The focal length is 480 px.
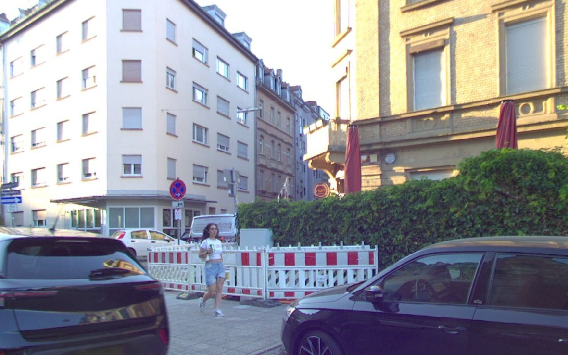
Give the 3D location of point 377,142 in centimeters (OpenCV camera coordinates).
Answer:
(326, -118, 1697)

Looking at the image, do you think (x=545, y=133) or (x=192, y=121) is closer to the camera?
(x=545, y=133)

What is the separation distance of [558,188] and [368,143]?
32.8 feet

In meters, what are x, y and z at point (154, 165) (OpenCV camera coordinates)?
(-7.73, -0.67, 28.62)

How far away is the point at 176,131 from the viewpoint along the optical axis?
102 ft

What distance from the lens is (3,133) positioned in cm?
3807

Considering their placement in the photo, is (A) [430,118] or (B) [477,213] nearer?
(B) [477,213]

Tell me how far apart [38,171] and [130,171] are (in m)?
9.96

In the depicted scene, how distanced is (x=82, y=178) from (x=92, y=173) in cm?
123

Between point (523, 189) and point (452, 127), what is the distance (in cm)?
830

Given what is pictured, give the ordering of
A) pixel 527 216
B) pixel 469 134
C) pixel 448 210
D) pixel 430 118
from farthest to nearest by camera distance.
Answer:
pixel 430 118 > pixel 469 134 > pixel 448 210 > pixel 527 216

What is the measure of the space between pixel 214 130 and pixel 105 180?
10227 mm

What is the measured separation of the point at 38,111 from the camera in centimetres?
3435

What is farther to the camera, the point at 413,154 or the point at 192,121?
the point at 192,121

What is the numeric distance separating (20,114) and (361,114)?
29.9 m

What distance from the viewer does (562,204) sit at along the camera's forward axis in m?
7.14

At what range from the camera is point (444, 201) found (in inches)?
325

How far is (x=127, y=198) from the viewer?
89.5ft

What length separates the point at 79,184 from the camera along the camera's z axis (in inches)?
1189

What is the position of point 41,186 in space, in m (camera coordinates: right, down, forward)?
(-17.26, 0.64, 33.81)

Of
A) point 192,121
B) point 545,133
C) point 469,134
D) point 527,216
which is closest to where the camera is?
point 527,216

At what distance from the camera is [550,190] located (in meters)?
7.25

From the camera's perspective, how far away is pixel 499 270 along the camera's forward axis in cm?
359
